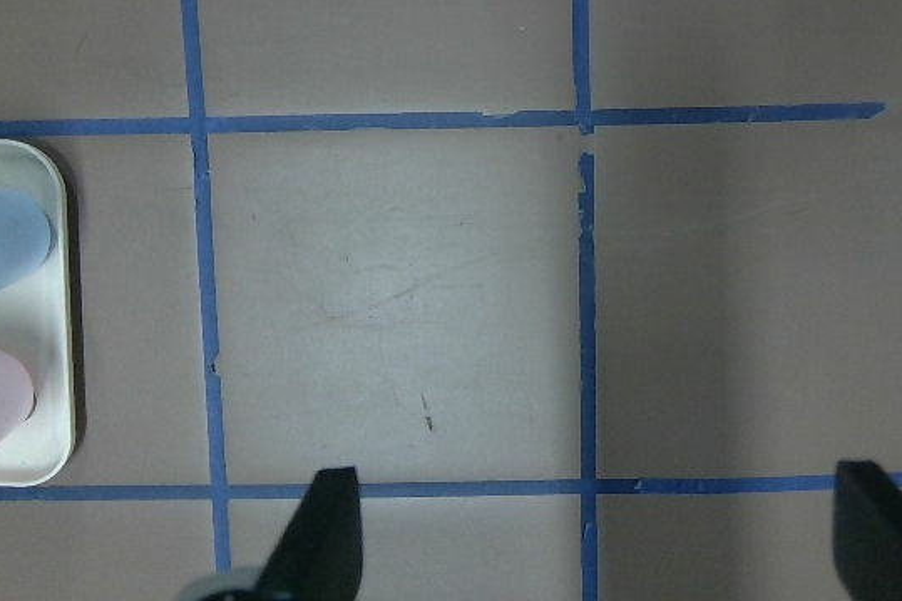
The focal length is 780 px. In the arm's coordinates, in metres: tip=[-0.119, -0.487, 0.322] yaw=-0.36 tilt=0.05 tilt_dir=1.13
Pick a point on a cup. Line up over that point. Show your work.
Cup: at (19, 220)
Spot straight below the gripper: (554, 261)
Error right in the image ≈ -0.314 m
Error up in the image ≈ 0.037 m
Image right, in the arm's axes = (cos(yaw), sin(yaw)) = (cos(-0.36), sin(-0.36)) = (0.936, -0.352)
Image up, in the arm's axes = (-sin(yaw), cos(yaw)) = (0.352, 0.936)
Move = error right · image right + error up · image up = -0.314 · (0.936, -0.352) + 0.037 · (0.352, 0.936) = (-0.281, 0.145) m
Goal = tip + move = (-0.119, -0.487) + (-0.281, 0.145) = (-0.400, -0.342) m
Distance to move = √((-0.281)² + 0.145²) = 0.316 m
Lined up already (within 0.02 m)? 0.316 ≥ 0.02, so no
